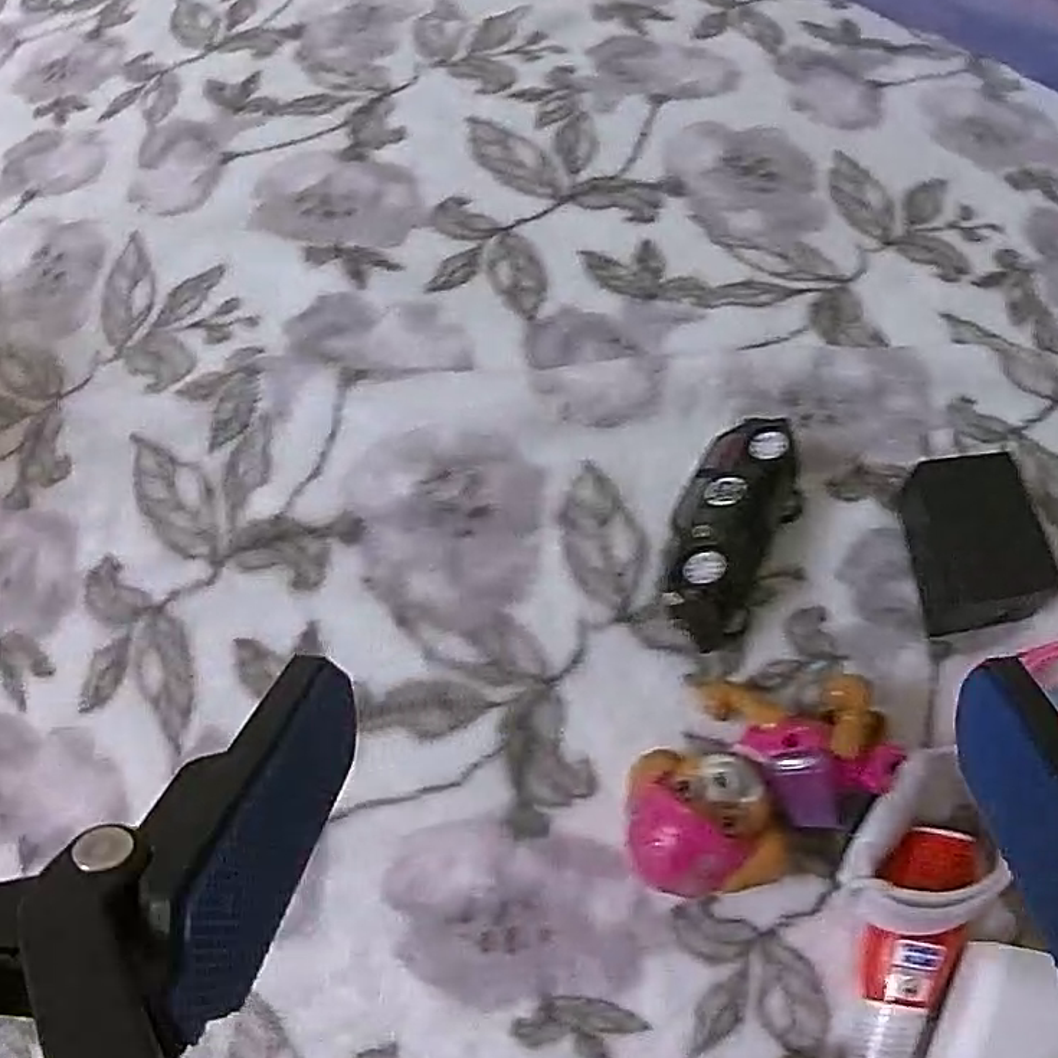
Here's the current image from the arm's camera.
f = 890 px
> Which way, right or left in the camera view, would the black toy car need to slide to close the horizontal gap with the red-and-white tube?
right
> If the camera were pointing due north, would the red-and-white tube be east or west of the black toy car?
east
> Which side of the pink toy pup, right or left in the camera view, faces away from the white cube at (999, 1015)?
left
> If the robot finishes with the white cube at (999, 1015) and moves on to the pink toy pup, is its sideways motion in the image to the left or right?
left
